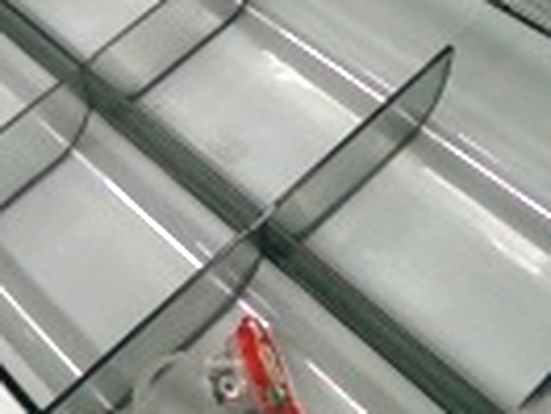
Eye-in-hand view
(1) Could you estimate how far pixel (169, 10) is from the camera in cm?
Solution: 22.0 cm.
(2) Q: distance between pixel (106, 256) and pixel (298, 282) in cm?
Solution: 4.6 cm.
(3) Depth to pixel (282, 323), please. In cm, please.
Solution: 20.2 cm.
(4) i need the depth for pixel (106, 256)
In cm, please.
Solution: 21.1 cm.
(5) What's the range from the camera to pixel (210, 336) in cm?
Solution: 20.1 cm.
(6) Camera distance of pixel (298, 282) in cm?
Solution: 20.0 cm.
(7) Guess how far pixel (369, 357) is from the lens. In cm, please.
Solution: 19.8 cm.
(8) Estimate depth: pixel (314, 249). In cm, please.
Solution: 21.1 cm.
